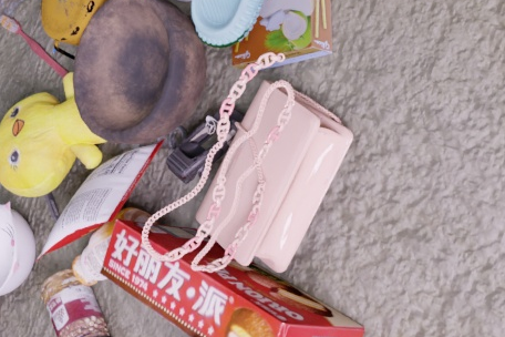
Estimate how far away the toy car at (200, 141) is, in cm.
102.1
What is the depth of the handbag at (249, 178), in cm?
91.3
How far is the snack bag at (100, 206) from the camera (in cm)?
110.1
